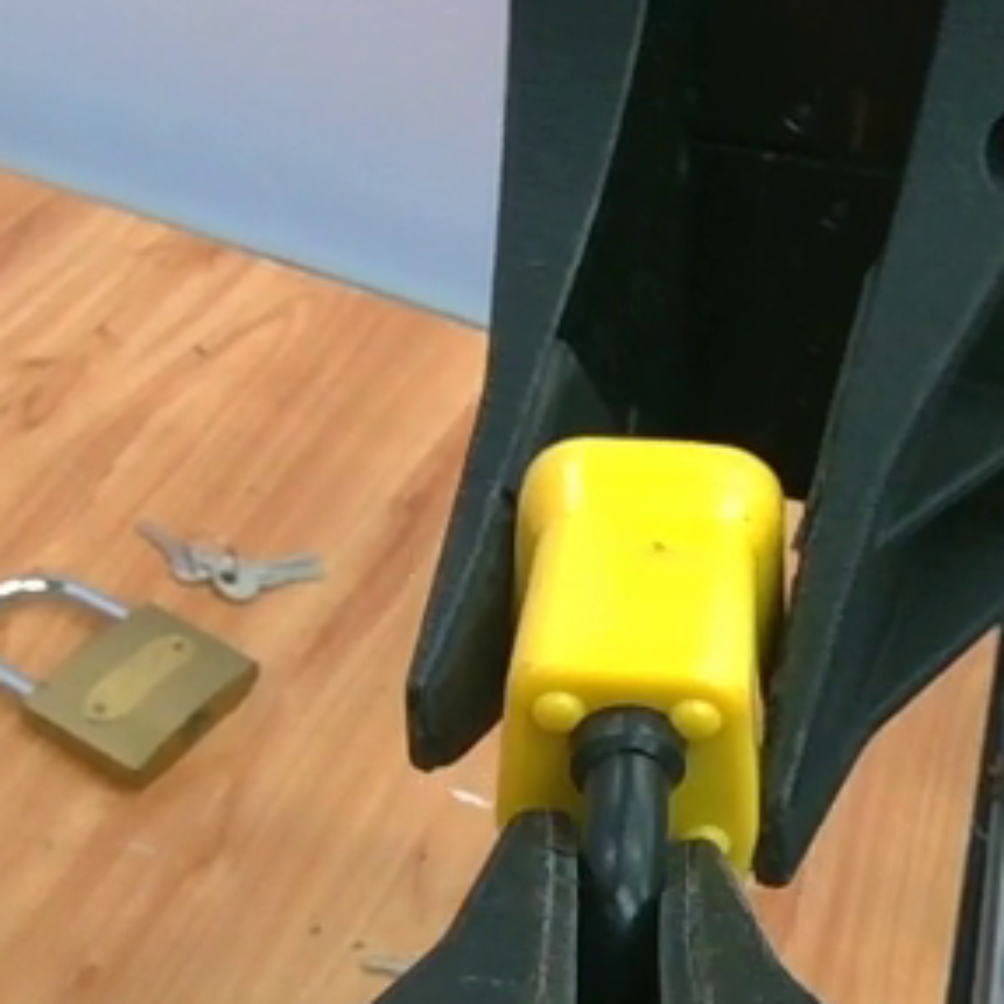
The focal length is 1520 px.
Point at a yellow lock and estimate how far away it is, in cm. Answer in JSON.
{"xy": [652, 519], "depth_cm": 15.1}
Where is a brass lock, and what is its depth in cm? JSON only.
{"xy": [155, 676], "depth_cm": 52.5}
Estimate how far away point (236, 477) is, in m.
0.634
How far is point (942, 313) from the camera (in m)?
0.157
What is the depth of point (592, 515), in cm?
15.0
